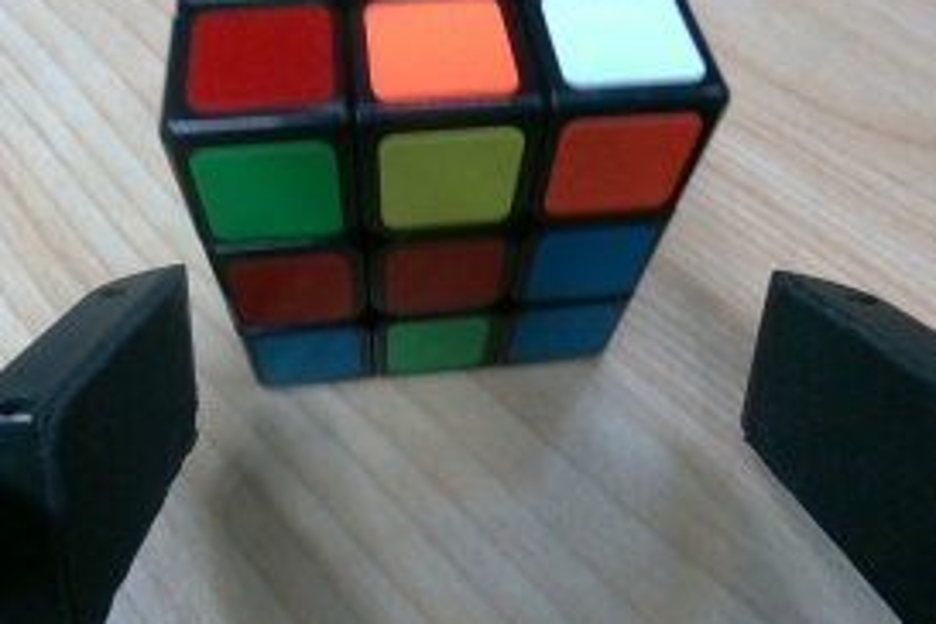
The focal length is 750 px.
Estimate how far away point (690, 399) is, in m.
0.115
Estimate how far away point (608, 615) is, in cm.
9.8
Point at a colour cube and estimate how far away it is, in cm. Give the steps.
Location: (444, 87)
Endpoints: (162, 126), (714, 126)
Size in the image = 714 - 162 = 552 px
True size ~ 4.8 cm
Distance = focal length * true size / size in the image = 750 * 4.8 / 552 = 6.5 cm
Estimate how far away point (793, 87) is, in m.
0.153
